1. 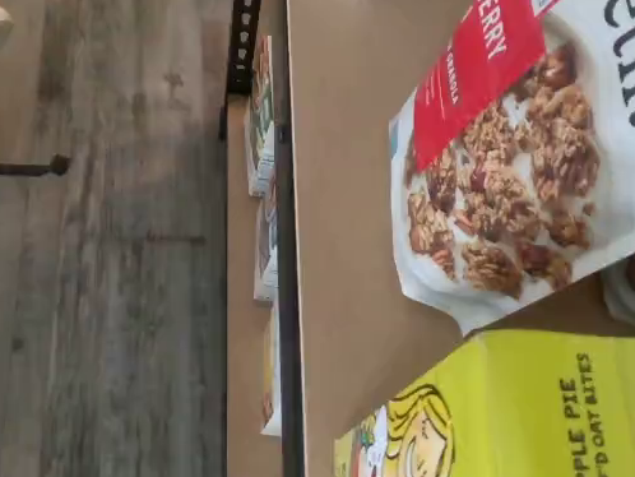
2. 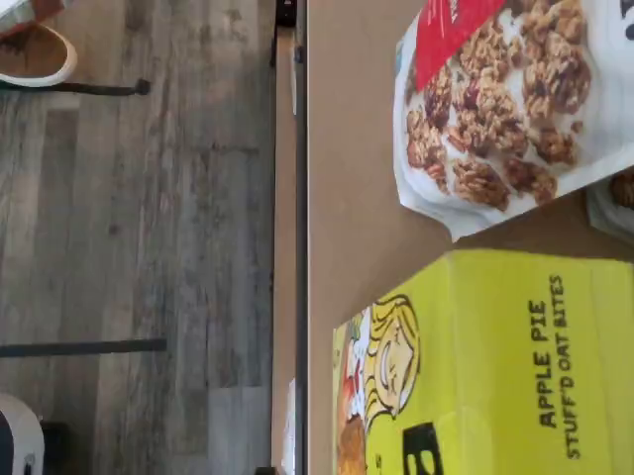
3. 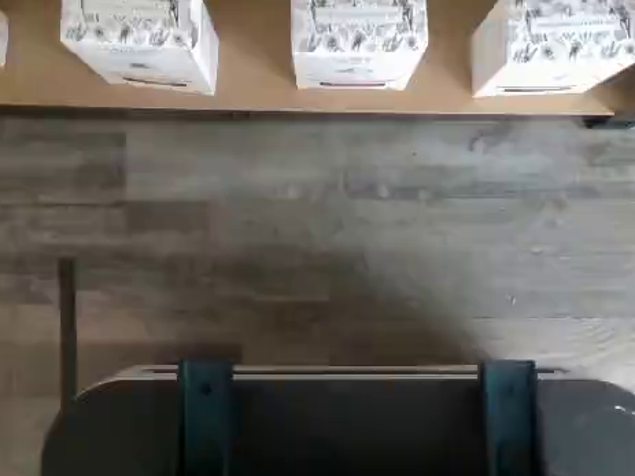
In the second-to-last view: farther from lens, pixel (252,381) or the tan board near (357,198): Pixel (252,381)
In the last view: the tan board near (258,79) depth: 93.0 centimetres
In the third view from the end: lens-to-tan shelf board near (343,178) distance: 37.6 centimetres
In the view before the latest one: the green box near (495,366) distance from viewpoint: 13.6 centimetres
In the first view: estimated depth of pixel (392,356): 34.1 centimetres
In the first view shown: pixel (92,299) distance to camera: 107.1 centimetres
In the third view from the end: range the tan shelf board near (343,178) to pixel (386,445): 16.0 centimetres
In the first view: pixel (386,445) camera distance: 24.8 centimetres
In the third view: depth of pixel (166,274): 99.3 centimetres
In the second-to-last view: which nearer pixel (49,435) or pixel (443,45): Pixel (443,45)
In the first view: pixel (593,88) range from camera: 24.0 centimetres
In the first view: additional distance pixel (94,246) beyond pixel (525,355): 92.0 centimetres
